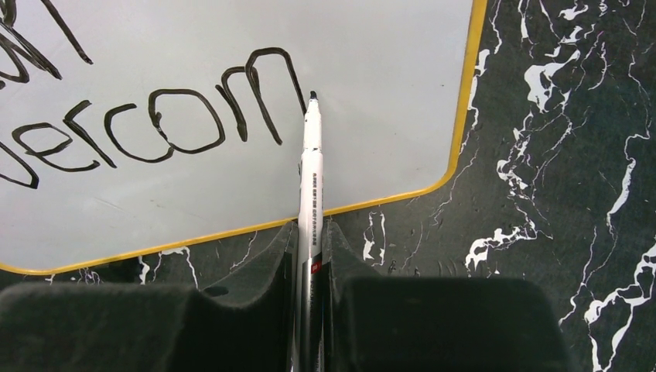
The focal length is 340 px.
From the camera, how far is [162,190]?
0.210 m

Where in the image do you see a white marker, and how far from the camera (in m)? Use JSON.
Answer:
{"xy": [312, 166], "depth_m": 0.144}

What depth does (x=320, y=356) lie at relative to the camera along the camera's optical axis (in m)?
0.112

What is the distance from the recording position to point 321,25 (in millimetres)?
143

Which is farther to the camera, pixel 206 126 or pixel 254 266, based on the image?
pixel 206 126

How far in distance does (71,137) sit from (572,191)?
1.148 ft

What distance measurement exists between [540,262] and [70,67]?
335 millimetres

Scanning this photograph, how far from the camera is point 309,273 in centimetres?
12.2

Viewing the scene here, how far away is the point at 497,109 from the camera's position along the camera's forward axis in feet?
0.907

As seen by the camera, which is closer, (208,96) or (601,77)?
(208,96)

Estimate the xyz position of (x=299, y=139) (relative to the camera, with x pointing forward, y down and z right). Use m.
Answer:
(0.192, -0.029, -0.016)

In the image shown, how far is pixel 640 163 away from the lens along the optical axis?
0.272 metres

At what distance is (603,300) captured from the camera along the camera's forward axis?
0.274 meters

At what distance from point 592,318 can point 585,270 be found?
0.040 meters

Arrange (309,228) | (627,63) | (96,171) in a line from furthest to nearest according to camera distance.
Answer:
(627,63) > (96,171) > (309,228)

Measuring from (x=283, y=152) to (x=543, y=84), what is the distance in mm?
228

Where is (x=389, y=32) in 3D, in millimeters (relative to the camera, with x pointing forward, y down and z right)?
(149, -70, 27)

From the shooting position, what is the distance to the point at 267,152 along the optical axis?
0.197 meters
